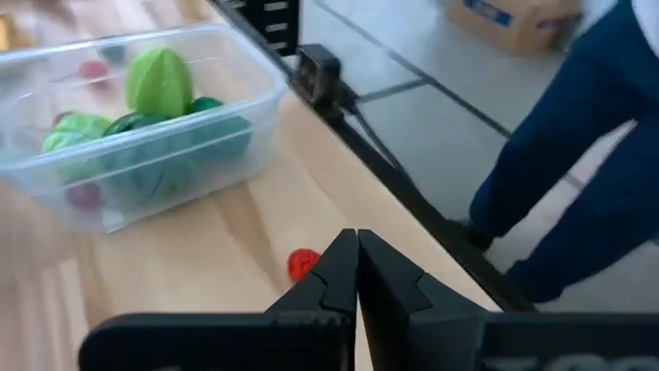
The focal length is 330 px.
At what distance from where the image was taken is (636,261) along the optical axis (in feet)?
4.034

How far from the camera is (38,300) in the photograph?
0.203 metres

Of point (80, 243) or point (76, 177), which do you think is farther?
point (80, 243)

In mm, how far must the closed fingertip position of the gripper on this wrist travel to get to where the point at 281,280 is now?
132

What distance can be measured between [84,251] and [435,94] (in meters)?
2.005

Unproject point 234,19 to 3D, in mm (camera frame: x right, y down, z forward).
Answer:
(-146, -254, 497)

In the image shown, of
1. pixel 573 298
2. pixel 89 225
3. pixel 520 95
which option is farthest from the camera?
pixel 520 95

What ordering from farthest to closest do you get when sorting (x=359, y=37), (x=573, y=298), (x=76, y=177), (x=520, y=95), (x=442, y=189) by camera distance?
(x=359, y=37)
(x=520, y=95)
(x=442, y=189)
(x=573, y=298)
(x=76, y=177)

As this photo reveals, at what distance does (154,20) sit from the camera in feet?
1.537

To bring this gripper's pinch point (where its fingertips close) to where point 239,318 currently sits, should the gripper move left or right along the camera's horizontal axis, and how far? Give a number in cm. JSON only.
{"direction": "left", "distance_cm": 2.0}

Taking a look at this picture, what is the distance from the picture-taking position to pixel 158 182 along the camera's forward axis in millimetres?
222

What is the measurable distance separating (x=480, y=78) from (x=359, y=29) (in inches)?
38.14

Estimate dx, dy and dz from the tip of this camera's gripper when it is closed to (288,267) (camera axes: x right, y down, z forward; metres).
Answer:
(-0.039, 0.034, 0.114)

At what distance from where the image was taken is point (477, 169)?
155.3 centimetres

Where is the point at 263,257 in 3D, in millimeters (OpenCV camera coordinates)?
(-49, 49, 236)

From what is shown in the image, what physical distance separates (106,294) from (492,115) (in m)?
2.040

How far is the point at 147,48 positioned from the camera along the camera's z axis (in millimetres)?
258

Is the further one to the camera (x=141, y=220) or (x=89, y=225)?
(x=141, y=220)

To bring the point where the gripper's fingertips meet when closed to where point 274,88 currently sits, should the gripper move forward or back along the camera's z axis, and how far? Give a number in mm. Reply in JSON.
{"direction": "forward", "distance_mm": 117}

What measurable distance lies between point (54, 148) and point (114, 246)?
79 mm

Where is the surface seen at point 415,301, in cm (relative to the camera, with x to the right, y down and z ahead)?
(1.6, 2.1, 6.2)

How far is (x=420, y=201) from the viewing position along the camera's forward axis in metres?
0.285

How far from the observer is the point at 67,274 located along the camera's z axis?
0.216 meters

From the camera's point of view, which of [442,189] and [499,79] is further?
[499,79]

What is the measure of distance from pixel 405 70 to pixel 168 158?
216.6 centimetres

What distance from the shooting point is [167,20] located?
47.3cm

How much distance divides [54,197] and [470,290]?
0.878ft
